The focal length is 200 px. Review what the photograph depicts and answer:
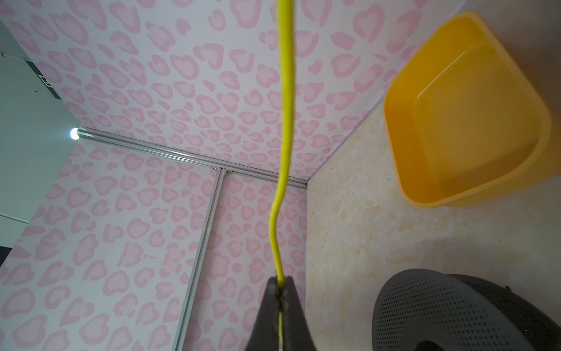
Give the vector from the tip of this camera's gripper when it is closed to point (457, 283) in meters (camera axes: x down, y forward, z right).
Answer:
(0.057, 0.117, 0.193)

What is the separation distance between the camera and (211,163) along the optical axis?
33.81 inches

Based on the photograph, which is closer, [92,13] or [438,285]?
[438,285]

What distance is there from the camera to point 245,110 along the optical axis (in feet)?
2.048

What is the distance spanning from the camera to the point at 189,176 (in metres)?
0.839

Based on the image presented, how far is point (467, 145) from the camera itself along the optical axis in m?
0.284

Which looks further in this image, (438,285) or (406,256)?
(406,256)

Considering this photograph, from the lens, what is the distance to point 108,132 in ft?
2.586

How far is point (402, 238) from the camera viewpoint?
1.191 ft

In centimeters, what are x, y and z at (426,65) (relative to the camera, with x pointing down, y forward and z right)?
(-17.9, 33.7, 25.3)

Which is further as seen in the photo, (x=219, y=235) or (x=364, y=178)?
(x=219, y=235)

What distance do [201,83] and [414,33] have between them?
52.4 cm

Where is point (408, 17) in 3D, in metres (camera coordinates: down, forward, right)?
(-0.286, 0.378, 0.249)

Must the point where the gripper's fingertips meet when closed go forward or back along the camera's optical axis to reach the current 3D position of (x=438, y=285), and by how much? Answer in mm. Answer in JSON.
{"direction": "forward", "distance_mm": 134}

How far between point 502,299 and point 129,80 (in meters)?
0.864

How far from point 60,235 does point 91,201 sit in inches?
4.89

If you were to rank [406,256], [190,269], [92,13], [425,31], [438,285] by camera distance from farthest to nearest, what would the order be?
[190,269], [92,13], [425,31], [406,256], [438,285]

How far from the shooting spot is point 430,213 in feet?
1.053

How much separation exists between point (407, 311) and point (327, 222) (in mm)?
390

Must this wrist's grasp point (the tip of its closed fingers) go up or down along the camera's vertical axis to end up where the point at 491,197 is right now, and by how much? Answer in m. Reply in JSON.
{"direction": "up", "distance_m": 0.027}

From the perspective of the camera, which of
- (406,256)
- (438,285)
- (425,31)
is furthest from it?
(425,31)

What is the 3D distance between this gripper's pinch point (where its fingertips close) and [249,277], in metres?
0.735

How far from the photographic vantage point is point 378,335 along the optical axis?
0.292 meters

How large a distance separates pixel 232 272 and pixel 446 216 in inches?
26.83

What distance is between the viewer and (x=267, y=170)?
91.1 centimetres

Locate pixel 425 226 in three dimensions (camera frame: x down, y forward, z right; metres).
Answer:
(0.077, 0.325, 0.243)

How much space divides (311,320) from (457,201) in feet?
1.838
